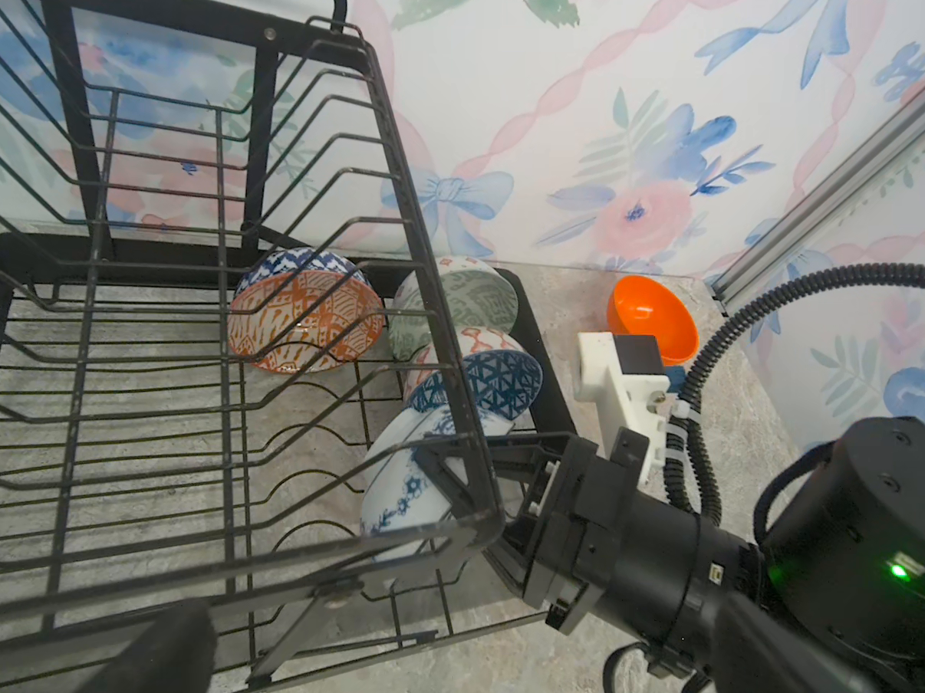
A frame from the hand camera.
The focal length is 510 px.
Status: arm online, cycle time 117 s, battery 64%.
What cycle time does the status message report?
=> The reported cycle time is 117 s.
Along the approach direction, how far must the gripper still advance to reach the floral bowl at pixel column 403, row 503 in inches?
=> about 5.4 inches
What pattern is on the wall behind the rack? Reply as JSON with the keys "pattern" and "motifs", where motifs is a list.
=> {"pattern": "floral", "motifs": ["flowers", "leaves", "ribbons", "bows"]}
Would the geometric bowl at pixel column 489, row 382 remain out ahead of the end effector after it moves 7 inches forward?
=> yes
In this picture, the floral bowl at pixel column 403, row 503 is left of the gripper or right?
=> left
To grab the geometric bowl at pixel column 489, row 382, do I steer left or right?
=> right
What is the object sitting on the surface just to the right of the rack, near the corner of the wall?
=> It is a shiny orange bowl.
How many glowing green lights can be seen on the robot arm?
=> There is one glowing green light.
